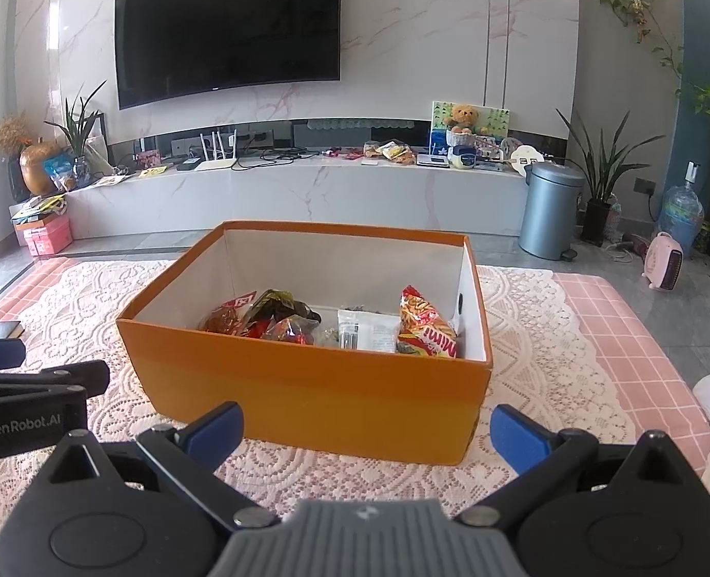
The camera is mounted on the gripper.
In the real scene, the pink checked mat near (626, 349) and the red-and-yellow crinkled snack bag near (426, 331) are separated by 30.9 cm, point to point.
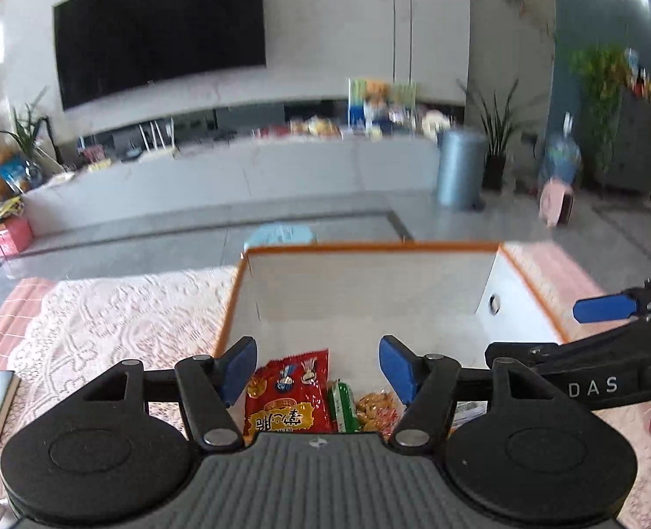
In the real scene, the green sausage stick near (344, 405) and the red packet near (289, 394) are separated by 5.4 cm, point to point.
